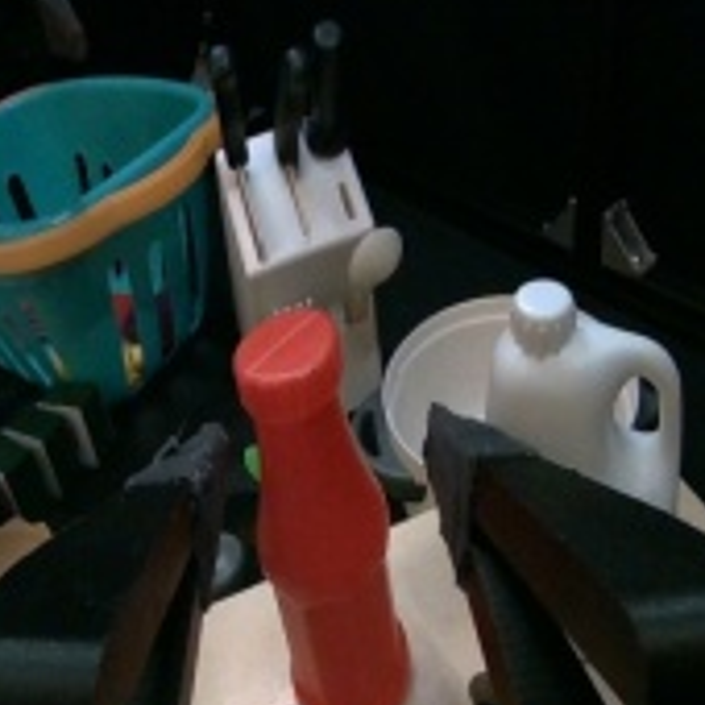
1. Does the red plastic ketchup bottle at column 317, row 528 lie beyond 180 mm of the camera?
No.
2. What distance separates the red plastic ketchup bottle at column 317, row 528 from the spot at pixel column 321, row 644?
25 mm.
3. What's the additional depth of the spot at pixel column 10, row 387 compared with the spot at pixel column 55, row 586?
408 mm.
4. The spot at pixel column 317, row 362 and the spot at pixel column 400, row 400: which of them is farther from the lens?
The spot at pixel column 400, row 400.
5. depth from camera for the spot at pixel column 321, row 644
136 mm.
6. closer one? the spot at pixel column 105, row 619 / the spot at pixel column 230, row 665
The spot at pixel column 105, row 619.
